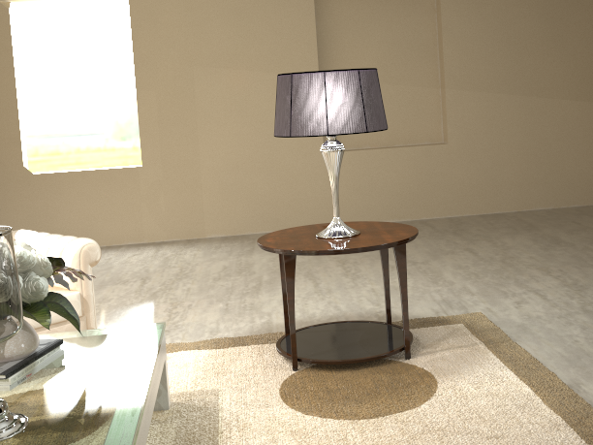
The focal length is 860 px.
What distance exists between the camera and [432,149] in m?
6.98

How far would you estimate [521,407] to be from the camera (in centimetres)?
290

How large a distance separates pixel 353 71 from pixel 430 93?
3.87m

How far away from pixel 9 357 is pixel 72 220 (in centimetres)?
428

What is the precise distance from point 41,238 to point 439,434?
2078 mm

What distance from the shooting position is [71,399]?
6.81 m

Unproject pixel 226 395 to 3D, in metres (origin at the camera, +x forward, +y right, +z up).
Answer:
(3.25, -0.26, -0.63)

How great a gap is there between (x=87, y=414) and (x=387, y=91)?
11.3 feet

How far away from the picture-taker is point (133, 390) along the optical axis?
6.37 meters

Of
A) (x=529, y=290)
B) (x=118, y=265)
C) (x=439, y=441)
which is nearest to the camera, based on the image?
(x=439, y=441)

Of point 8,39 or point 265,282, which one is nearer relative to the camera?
point 265,282

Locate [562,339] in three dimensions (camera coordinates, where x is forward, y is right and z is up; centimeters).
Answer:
(362, 113, -50)

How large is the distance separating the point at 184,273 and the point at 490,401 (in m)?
2.97

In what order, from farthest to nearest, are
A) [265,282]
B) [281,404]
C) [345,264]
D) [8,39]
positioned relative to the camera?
[8,39] → [345,264] → [265,282] → [281,404]

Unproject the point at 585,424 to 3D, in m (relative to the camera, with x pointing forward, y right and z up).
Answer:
(2.72, 0.92, -0.64)

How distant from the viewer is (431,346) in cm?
363

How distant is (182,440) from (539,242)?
3535 mm

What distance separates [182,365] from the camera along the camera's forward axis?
366 cm

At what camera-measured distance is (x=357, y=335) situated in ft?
12.2

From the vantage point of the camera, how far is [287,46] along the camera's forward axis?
6761mm

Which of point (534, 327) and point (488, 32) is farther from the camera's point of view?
point (488, 32)

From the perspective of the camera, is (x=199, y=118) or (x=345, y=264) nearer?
(x=345, y=264)

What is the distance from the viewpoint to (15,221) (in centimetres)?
679
